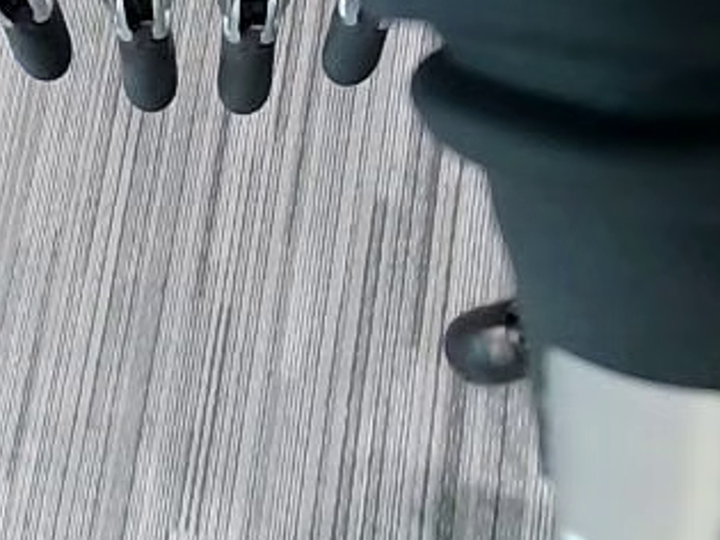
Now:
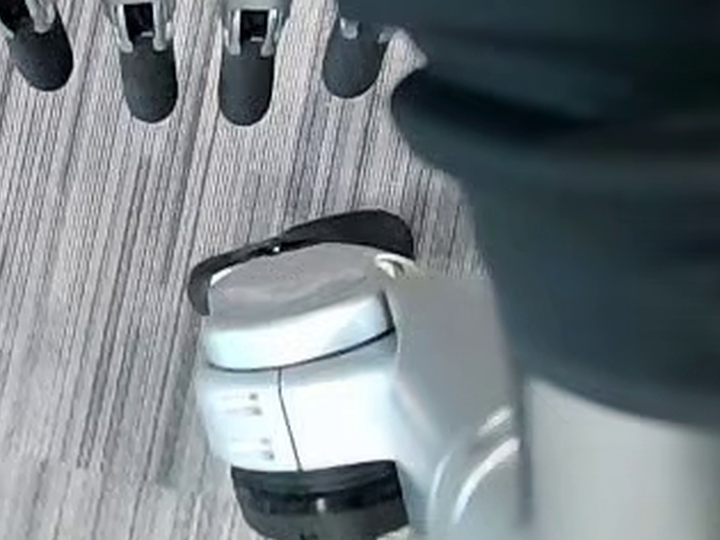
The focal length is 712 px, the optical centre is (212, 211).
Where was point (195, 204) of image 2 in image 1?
[445, 249]
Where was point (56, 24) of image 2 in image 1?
on the gripper
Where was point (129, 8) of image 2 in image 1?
on the gripper
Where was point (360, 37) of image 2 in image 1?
on the gripper
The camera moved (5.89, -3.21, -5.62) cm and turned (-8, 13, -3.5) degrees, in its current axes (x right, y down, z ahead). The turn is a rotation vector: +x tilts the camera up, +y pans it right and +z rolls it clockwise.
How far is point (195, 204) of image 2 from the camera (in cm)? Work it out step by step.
In image 1: (445, 249)
Lens distortion: small
Without the rotation = (445, 249) rotated by (8, -13, 3.5) degrees = (276, 158)
Shift in x = 276 - 195 = 81 px
Pixels from centre = 276 - 212 = 64 px
Depth = (focal length · move right - pixels from centre · move ahead) / shift = (712 · 5.89 - 64 · (-5.62)) / 81 = (4193.68 - (-359.68)) / 81 = 4553.36 / 81 = 56.2 cm
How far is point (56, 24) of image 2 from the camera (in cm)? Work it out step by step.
In image 1: it moves with the camera, so can't triangulate
Depth ≈ 16.6 cm
